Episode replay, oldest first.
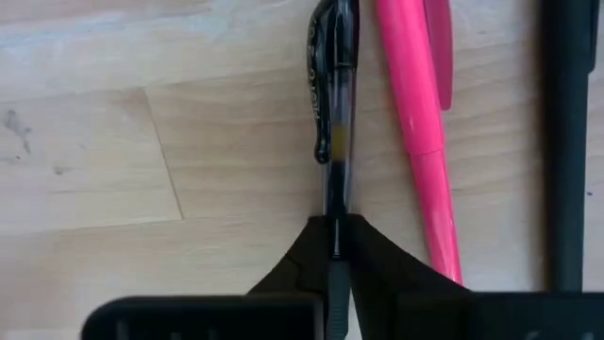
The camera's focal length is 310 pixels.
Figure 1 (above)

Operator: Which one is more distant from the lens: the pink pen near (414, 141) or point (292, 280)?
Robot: The pink pen near (414, 141).
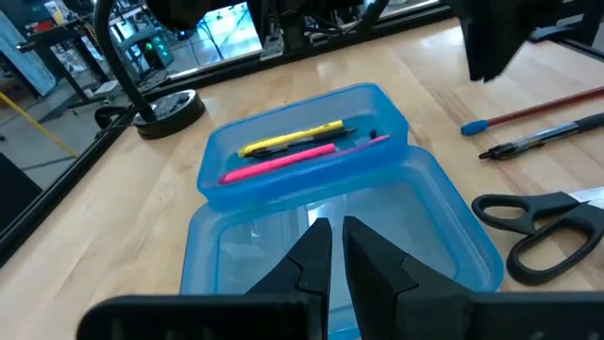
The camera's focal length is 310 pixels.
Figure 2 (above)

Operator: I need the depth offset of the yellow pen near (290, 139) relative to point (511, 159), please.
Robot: Approximately 11.0 cm.
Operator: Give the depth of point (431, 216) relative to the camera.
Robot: Approximately 24.3 cm.
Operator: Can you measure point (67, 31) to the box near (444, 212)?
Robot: Approximately 425.2 cm.
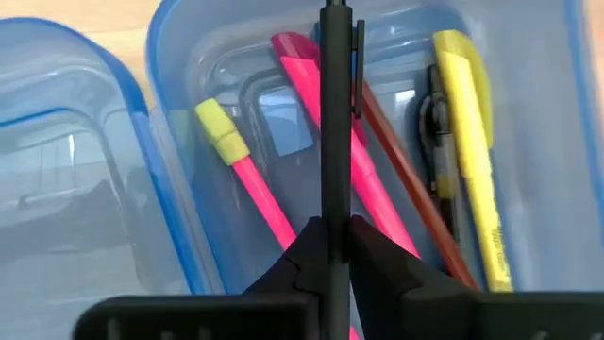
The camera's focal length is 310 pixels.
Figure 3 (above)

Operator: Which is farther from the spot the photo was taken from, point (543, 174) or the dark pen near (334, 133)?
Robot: Point (543, 174).
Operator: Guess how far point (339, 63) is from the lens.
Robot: Approximately 9.2 cm.
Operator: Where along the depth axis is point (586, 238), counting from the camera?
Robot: Approximately 14.0 cm.
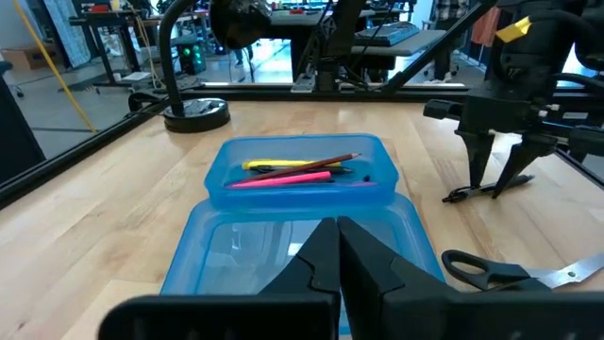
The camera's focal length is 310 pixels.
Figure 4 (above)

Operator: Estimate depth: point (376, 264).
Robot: Approximately 7.0 cm.
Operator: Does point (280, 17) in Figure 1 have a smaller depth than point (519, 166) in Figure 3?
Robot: Yes.
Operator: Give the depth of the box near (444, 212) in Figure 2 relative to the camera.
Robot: Approximately 23.5 cm.
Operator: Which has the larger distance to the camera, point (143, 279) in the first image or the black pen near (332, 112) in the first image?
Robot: Point (143, 279) in the first image.
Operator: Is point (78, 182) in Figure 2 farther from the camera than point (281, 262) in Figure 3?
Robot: Yes.
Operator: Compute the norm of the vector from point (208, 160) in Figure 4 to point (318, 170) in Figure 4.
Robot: Approximately 17.9 cm.
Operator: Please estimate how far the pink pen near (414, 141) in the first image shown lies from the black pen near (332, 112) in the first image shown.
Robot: Approximately 2.5 cm.
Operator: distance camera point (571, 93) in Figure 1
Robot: Approximately 8.7 cm.
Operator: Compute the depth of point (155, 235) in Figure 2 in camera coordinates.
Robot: Approximately 32.9 cm.
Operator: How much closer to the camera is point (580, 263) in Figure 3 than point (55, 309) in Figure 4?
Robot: 11.0 cm.
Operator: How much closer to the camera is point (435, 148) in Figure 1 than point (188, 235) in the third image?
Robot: 2.9 cm.
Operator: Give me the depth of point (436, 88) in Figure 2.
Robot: Approximately 40.0 cm.
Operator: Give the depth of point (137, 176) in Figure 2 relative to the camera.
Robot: Approximately 44.8 cm.
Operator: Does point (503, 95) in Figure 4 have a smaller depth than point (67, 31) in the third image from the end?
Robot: Yes.
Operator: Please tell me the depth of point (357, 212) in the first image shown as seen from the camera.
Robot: Approximately 10.2 cm.
